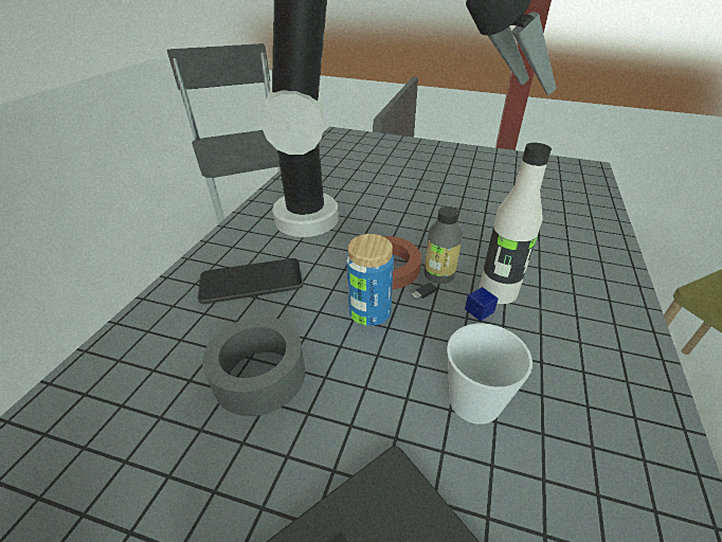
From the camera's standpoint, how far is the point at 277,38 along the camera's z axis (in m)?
0.57

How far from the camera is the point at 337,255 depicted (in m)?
0.69

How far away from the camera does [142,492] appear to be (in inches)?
15.55

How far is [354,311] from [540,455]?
283mm

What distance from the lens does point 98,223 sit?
2304 mm

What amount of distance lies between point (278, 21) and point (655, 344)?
0.68 m

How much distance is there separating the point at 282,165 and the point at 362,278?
11.62 inches

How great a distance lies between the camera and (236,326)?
500 mm

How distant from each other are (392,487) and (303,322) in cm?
26.0

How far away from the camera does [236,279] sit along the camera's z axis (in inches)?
24.87

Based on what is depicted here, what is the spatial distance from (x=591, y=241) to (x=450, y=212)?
13.02 inches

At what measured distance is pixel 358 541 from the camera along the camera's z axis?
34.4cm

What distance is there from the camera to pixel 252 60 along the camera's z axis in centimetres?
193.3

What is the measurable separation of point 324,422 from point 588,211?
27.14 inches

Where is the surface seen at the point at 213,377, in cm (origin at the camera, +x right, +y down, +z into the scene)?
(-16.0, 11.7, 44.1)

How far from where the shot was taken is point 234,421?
0.45 metres

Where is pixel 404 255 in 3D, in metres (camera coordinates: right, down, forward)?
(0.076, -0.025, 0.674)

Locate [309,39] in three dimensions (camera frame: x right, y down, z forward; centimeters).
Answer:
(-7.0, -31.8, 56.4)
